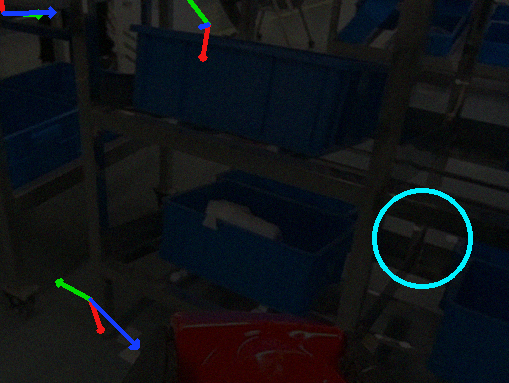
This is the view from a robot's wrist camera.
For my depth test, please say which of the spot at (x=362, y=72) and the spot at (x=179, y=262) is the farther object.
Looks like the spot at (x=179, y=262).
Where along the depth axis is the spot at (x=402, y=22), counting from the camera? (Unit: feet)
Looks like 2.7 ft.
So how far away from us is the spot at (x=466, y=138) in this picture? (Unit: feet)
5.0 ft.
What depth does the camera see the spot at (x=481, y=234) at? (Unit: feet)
2.8 ft.
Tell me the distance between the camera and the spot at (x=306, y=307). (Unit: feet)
Close to 4.1 ft.
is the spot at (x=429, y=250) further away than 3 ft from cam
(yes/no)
yes
